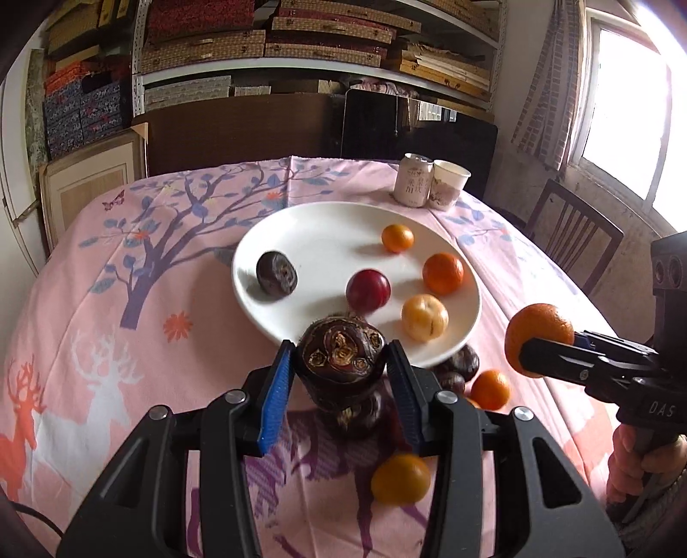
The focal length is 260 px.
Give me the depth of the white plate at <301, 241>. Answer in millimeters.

316 mm

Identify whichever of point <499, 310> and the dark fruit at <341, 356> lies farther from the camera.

point <499, 310>

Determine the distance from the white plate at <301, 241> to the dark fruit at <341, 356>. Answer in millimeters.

229 mm

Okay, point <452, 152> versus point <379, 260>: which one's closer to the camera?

point <379, 260>

